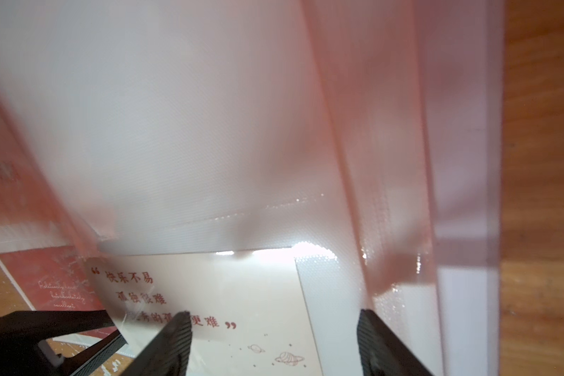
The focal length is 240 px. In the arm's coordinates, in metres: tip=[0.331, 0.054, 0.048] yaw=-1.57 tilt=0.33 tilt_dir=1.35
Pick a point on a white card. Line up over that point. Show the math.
White card: at (239, 292)
Where the gripper would land: (297, 272)
Offset right in the picture ~ -0.033 m
Offset up in the picture ~ -0.021 m
Picture right, in the arm's axes = (cos(yaw), sin(yaw)) = (cos(-1.57), sin(-1.57)) = (0.001, -1.000)
Picture up, in the arm's axes = (-sin(yaw), cos(yaw)) = (1.000, 0.001)
Move = offset right * picture right + offset up * picture up = -0.033 * (0.001, -1.000) + (-0.021) * (1.000, 0.001) = (-0.021, 0.033) m
New position = tip + move = (0.331, 0.054) + (-0.021, 0.033) = (0.310, 0.087) m
Length of the move = sqrt((-0.021)**2 + 0.033**2) = 0.039 m
Lined up already (within 0.02 m)? 0.039 >= 0.02, so no
